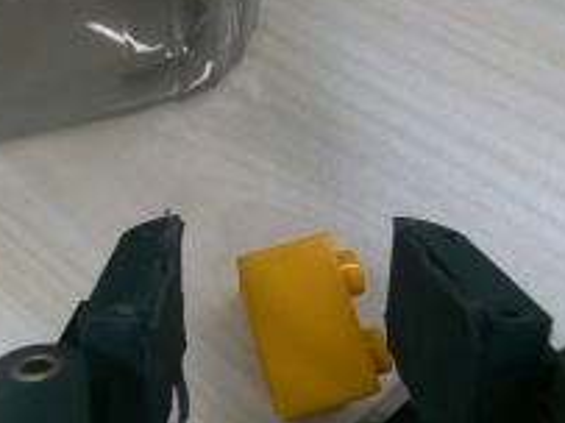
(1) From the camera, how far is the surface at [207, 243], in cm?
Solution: 15.1
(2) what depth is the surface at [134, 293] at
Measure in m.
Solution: 0.075
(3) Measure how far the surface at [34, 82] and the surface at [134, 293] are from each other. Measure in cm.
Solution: 11.1
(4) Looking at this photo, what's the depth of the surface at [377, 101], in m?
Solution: 0.167
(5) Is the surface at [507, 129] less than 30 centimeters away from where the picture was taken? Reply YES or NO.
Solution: YES
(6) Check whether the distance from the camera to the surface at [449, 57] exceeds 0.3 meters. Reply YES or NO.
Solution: NO
